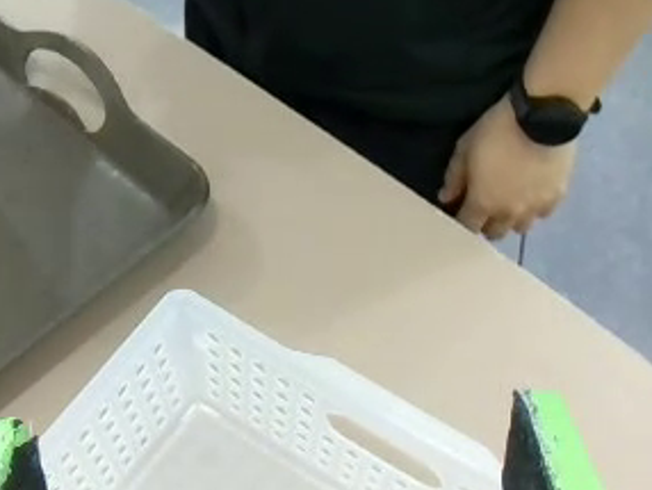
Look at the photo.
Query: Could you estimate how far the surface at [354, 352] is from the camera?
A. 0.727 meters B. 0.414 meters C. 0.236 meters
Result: B
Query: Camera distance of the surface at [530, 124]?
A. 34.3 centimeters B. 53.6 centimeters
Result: B
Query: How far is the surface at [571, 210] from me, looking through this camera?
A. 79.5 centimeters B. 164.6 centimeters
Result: B
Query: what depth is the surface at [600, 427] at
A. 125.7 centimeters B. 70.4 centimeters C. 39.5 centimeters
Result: C
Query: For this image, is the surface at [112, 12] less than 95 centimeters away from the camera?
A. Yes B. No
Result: A
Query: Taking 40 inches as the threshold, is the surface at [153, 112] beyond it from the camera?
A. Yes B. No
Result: B
